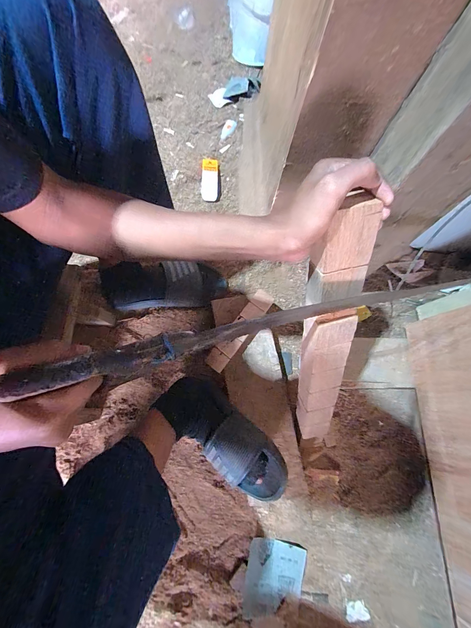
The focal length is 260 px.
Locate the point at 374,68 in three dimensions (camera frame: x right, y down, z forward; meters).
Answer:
(0.161, -0.283, 0.305)

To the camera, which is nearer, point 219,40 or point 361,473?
point 361,473

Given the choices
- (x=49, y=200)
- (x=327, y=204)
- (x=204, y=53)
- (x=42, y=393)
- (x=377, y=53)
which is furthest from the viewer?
(x=204, y=53)

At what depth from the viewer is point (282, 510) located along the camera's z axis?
52.7cm

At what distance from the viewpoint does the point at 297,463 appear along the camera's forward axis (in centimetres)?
50.1

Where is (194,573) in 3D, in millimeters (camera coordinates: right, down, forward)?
(-77, 485, 495)

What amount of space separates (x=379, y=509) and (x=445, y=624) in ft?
0.617

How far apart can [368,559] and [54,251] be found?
75.8 cm

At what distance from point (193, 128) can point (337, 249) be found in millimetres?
735

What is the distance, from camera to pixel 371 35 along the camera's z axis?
10.96 inches

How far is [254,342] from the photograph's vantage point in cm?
55.6

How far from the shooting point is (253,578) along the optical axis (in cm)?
49.0

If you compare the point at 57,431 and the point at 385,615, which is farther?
the point at 385,615

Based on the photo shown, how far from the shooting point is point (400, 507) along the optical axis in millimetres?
519

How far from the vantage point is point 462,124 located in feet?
0.833

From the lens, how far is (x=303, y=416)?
0.465m

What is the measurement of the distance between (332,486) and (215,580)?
0.915 ft

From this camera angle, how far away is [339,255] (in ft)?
0.850

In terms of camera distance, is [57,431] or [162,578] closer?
[57,431]

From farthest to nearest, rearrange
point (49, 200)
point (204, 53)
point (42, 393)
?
point (204, 53) > point (49, 200) > point (42, 393)

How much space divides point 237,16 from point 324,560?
136.4 centimetres

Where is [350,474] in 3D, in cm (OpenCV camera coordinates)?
(23.8, 33.2, 54.6)

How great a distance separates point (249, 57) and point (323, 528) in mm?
1281
